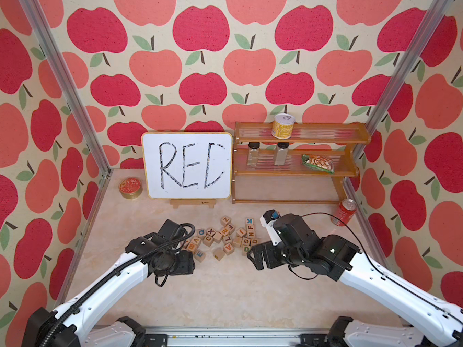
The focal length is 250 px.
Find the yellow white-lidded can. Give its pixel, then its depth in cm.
(281, 130), 90.3 cm
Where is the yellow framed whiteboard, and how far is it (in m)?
(180, 165), 0.993 m
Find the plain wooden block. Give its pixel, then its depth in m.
(220, 252), 0.941 m
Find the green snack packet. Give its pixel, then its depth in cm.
(324, 164), 96.2 cm
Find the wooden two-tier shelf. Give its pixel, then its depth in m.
(314, 165), 0.972 m
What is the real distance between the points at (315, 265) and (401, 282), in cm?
14.4
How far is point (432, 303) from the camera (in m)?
0.426
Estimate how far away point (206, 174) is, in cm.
101.1
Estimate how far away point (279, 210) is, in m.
1.081
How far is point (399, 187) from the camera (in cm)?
92.4
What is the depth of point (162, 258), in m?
0.579
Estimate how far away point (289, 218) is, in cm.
57.5
